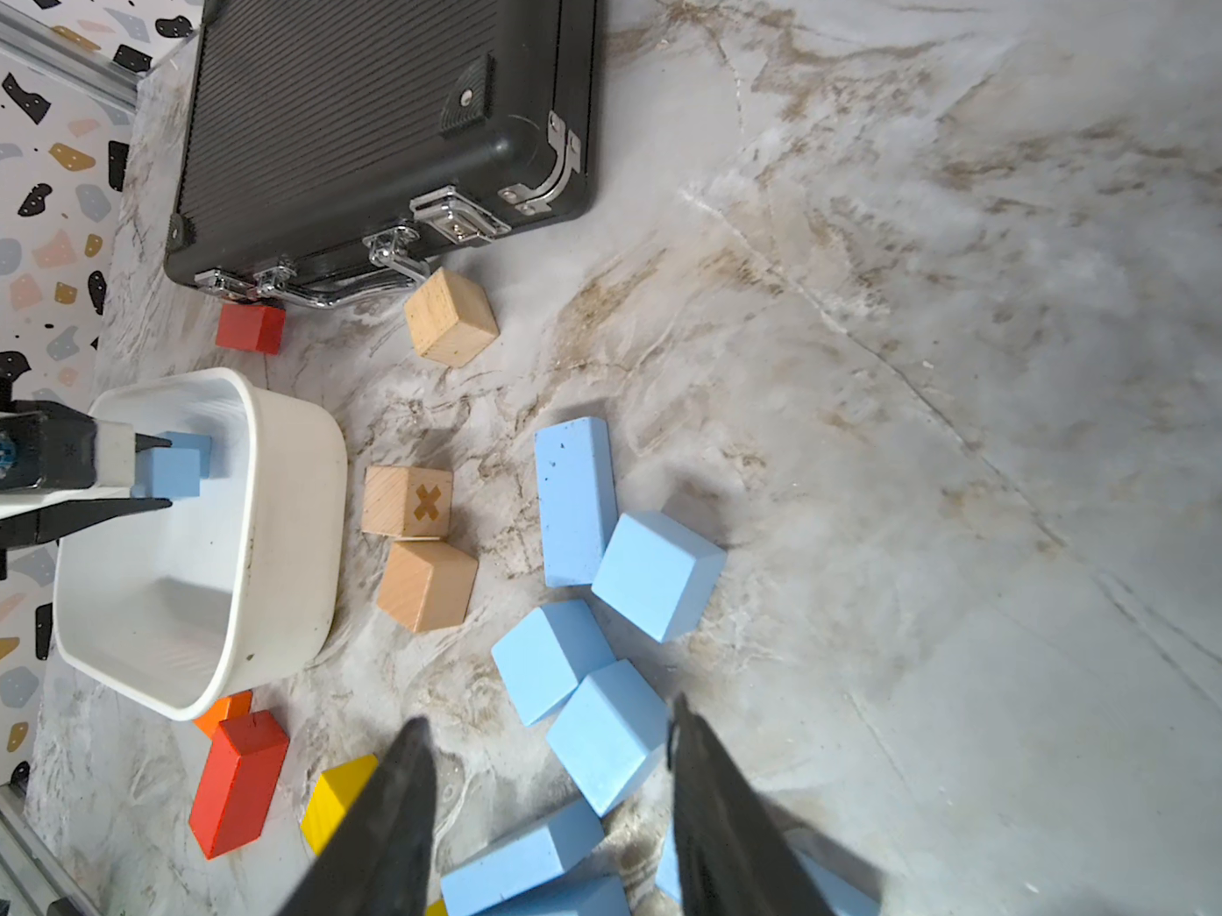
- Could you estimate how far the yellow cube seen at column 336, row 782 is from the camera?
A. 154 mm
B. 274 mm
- B
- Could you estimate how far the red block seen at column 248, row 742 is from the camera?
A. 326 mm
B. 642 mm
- A
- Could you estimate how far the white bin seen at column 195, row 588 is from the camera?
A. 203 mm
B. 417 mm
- B
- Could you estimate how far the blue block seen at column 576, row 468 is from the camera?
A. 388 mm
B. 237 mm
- B
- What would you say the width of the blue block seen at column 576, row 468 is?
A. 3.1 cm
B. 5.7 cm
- A
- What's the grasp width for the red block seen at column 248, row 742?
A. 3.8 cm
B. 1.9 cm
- A
